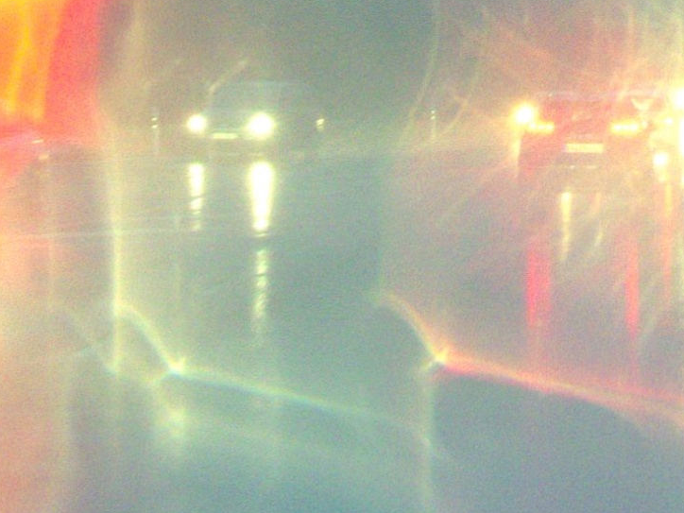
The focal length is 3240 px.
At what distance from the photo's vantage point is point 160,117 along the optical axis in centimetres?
7005

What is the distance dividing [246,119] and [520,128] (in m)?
25.7

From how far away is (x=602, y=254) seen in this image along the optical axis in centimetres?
4146

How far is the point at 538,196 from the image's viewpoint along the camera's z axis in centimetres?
4168

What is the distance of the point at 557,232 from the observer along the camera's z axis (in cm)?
4164

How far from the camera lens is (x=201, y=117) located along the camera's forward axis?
7007 centimetres

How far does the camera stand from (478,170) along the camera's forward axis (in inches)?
1639

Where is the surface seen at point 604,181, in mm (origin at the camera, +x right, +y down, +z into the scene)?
(3368, -950, 41493)

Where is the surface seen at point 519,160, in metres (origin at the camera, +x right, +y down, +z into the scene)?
(2.28, -1.23, 41.61)

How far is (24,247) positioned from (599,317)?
24.4 meters

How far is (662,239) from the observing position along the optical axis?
136ft

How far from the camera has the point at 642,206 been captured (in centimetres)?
4142

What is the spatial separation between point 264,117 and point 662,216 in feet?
85.8

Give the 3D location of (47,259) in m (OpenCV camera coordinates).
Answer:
(-1.61, 0.01, 17.88)

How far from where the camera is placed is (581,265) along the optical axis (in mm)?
41421
